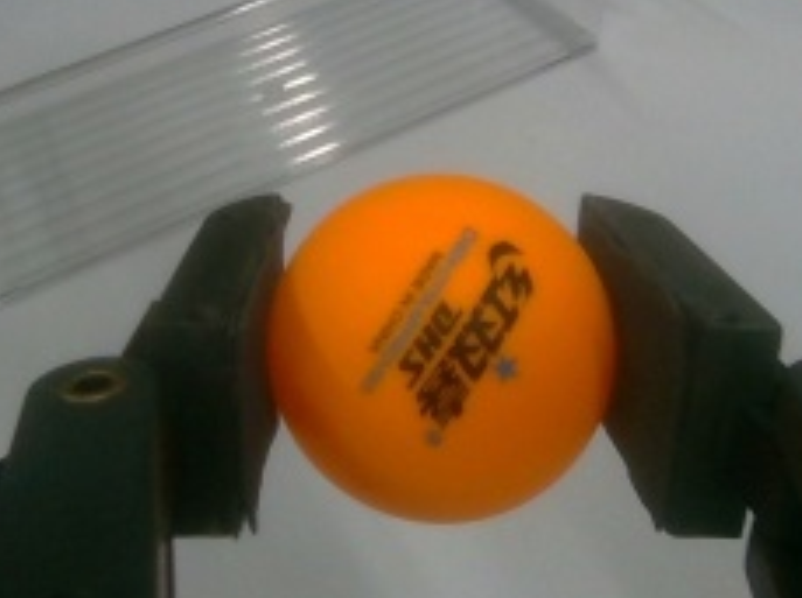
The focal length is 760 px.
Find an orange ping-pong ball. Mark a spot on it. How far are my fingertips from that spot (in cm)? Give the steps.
Where the fingertips would meet: at (423, 246), depth: about 11.2 cm
Orange ping-pong ball: at (439, 333), depth: about 7.4 cm
Ahead = object depth - fingertip depth = 7.4 - 11.2 = -3.8 cm
Right of the fingertips: about -0.1 cm
Down from the fingertips: about 0.6 cm
Straight-line distance = sqrt(ahead^2 + right^2 + down^2) = sqrt((-3.8)^2 + (-0.1)^2 + 0.6^2) = 3.8 cm
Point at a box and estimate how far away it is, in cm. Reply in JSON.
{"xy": [138, 54], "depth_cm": 21.0}
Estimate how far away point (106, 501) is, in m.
0.05
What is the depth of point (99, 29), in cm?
30.2
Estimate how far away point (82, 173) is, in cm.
23.8
